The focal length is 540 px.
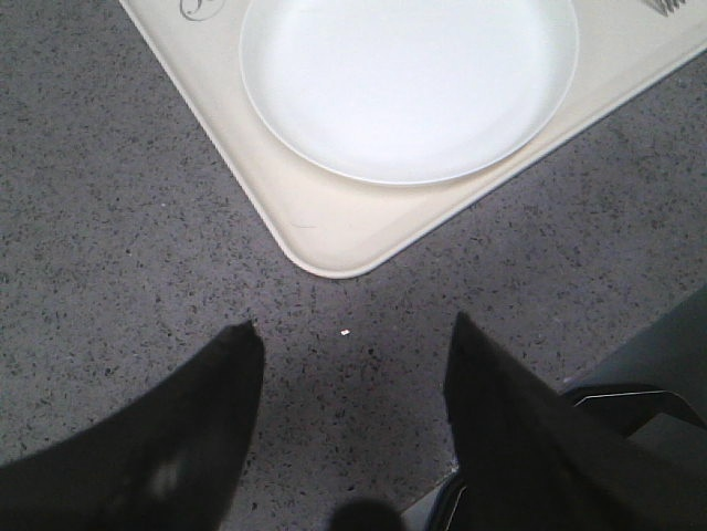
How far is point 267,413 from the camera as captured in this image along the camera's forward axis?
250 millimetres

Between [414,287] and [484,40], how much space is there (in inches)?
6.01

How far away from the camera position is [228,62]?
1.071 ft

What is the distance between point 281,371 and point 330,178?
0.104 metres

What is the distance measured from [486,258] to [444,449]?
9.2 centimetres

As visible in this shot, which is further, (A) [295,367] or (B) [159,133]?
(B) [159,133]

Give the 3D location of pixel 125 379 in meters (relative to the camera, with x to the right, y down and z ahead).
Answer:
(-0.110, 0.066, 0.261)

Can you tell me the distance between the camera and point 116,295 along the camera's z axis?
10.93 inches

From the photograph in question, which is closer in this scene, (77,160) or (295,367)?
(295,367)

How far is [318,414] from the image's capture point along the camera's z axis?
0.248 meters

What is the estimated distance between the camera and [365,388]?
0.250m

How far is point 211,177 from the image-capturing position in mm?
299

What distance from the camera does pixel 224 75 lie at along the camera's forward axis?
323 millimetres

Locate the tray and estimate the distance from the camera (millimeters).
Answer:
(331, 237), 279 millimeters

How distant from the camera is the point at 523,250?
0.880 ft

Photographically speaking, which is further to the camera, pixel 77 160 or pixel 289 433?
pixel 77 160

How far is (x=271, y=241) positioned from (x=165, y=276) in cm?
5.7

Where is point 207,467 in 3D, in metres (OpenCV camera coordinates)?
(-0.024, 0.037, 0.089)
